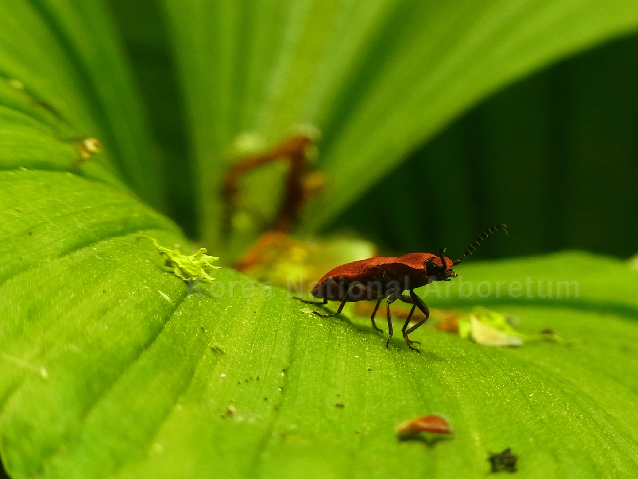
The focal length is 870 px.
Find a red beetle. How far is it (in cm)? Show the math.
Pixel: (391, 283)
Endpoints: (301, 299), (507, 234)
Apparent span = √((507 − 301)² + (299 − 234)²) = 216 px
Real span ≈ 1.5 cm
Distance = focal length × real span / apparent span = 870 × 1.5 / 216 = 6.0 cm
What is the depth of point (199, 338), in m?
0.05
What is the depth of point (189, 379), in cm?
4.5
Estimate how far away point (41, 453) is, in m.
0.04
